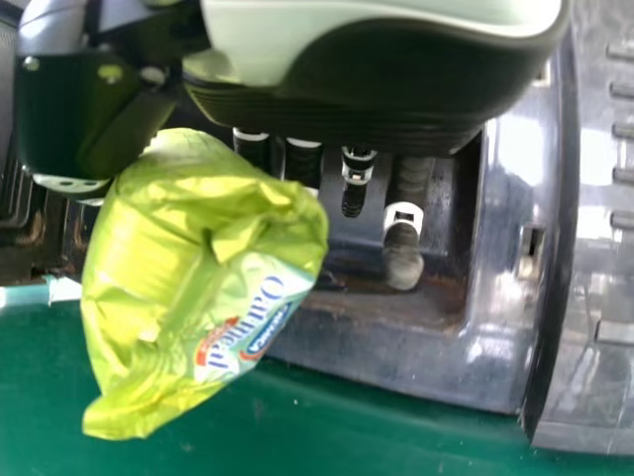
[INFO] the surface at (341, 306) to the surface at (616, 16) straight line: 0.189 m
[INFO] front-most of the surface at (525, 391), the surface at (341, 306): The surface at (525, 391)
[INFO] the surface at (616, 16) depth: 0.107 m
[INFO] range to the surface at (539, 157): 0.154 m
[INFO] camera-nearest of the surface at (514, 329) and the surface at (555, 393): The surface at (555, 393)
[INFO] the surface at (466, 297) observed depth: 0.168 m
